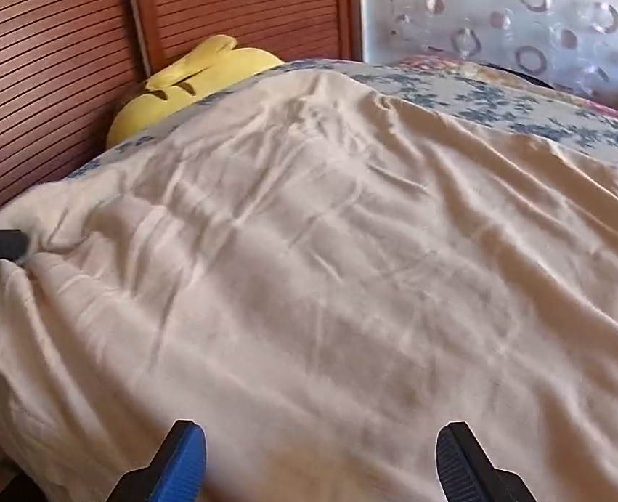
Input: Does the photo show a peach garment? Answer yes or no.
Output: yes
Input: Guess how far point (16, 104) is from the lens. No need to be exact. Spell it out.
Output: twenty-five inches
